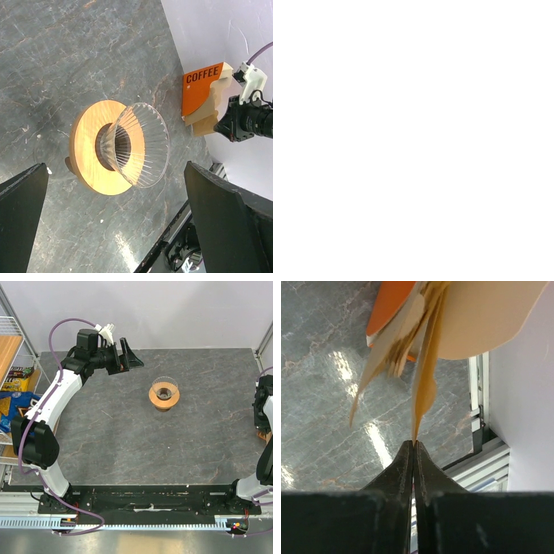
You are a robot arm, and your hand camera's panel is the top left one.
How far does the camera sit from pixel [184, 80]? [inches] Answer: 28.7 inches
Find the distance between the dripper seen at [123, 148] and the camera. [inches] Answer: 12.8 inches
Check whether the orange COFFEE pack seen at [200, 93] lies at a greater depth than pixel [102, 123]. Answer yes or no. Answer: Yes
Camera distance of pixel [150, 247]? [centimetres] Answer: 56.9 centimetres
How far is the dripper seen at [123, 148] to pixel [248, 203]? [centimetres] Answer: 24.5 centimetres
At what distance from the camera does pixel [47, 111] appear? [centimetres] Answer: 40.2 centimetres
